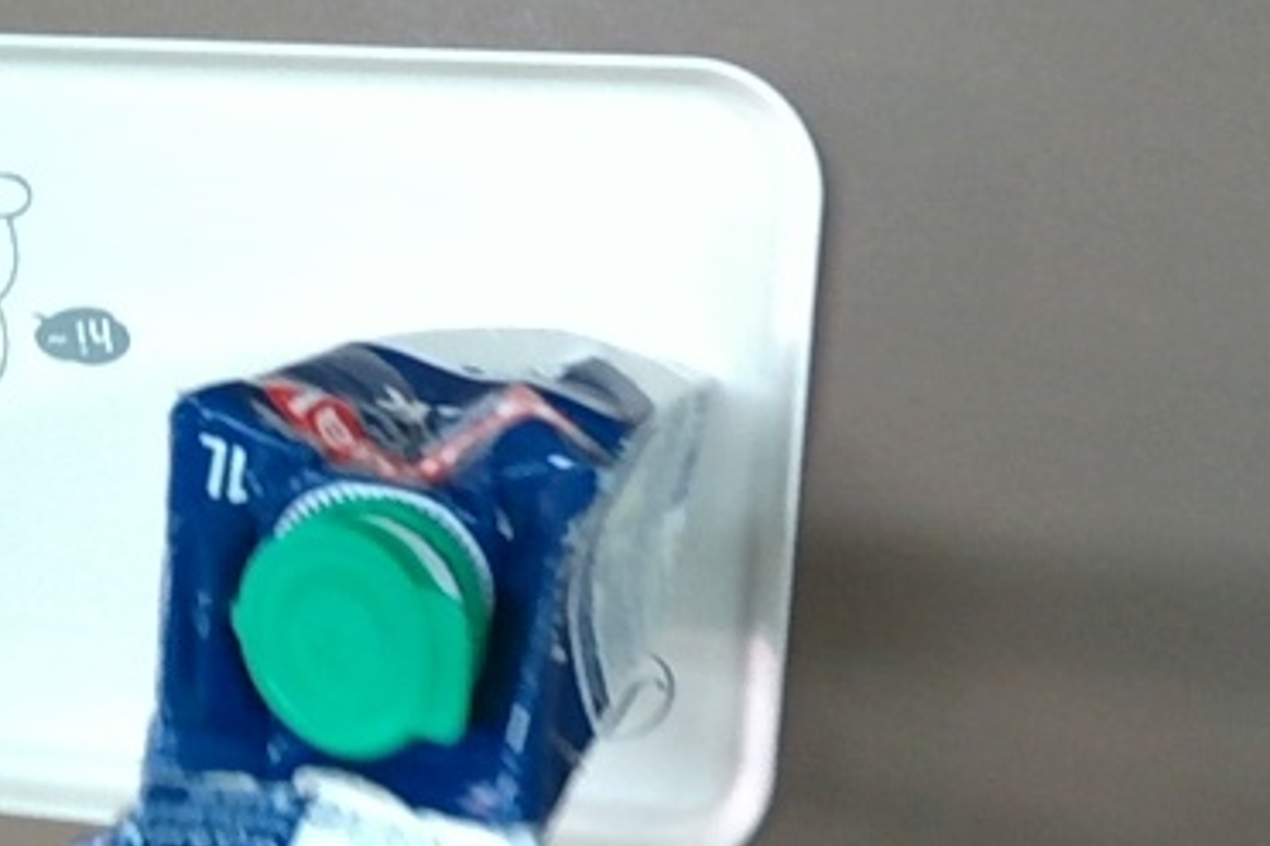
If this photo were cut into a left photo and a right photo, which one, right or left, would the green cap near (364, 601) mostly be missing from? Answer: right
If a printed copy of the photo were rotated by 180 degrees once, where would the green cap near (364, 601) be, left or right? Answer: right
